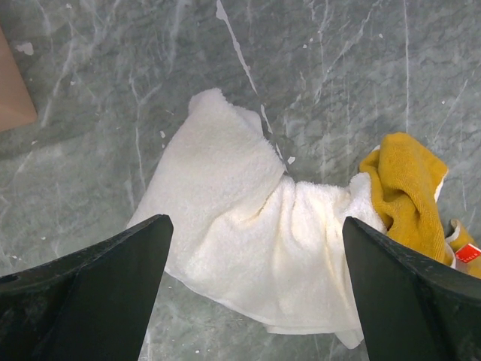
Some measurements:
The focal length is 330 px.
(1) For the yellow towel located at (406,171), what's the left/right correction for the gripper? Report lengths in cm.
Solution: Right 12.9 cm.
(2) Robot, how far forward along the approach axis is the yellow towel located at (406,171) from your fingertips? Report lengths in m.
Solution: 0.113 m.
